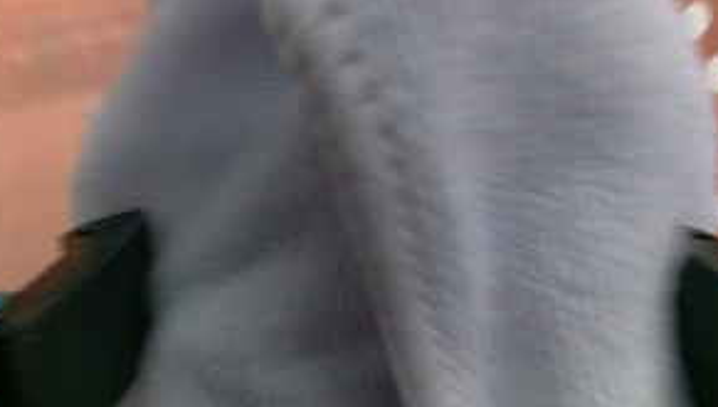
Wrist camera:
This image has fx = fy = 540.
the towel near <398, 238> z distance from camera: 7.4 cm
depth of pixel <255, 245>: 8.7 cm
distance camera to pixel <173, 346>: 8.7 cm
